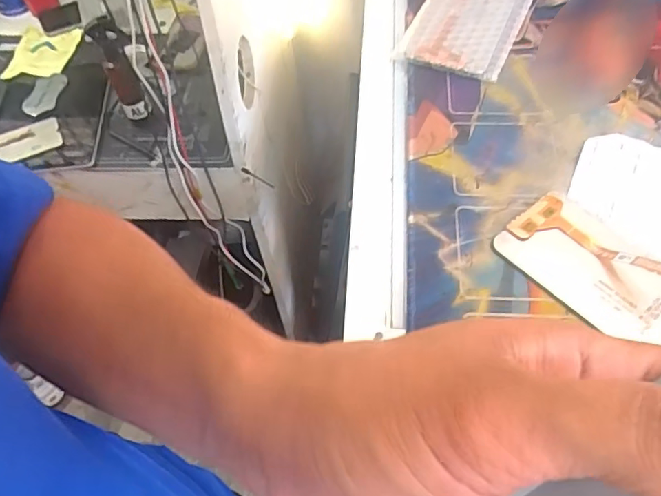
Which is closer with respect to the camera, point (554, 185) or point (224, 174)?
point (554, 185)

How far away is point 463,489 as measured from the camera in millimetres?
113

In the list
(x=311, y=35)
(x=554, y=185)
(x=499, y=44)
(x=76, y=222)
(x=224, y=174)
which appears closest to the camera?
(x=76, y=222)

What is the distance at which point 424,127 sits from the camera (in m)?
0.415

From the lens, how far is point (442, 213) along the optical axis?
14.51 inches

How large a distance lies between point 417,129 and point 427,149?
0.022 meters

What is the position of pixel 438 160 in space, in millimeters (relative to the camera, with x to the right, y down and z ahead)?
(81, -65, 398)

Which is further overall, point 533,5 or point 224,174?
point 224,174

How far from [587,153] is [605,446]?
336 mm

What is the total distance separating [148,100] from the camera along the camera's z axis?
2.625 ft

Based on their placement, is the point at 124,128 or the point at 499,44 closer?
the point at 499,44

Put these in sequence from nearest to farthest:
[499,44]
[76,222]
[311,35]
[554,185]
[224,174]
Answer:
[76,222]
[554,185]
[499,44]
[224,174]
[311,35]

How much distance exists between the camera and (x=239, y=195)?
0.846 m

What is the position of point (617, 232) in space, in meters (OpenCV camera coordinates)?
(0.195, -0.010, 0.351)

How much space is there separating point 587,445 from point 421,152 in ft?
1.046

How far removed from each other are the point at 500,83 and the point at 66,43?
0.886 meters

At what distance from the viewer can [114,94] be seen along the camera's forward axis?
2.784 feet

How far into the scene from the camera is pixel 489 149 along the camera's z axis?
0.402m

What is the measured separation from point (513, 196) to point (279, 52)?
90.4cm

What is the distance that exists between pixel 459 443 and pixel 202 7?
661 millimetres

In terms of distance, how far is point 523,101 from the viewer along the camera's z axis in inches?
16.86

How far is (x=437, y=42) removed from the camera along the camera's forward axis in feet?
1.505

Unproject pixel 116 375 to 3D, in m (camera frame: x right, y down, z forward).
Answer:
(-0.088, 0.053, 0.223)
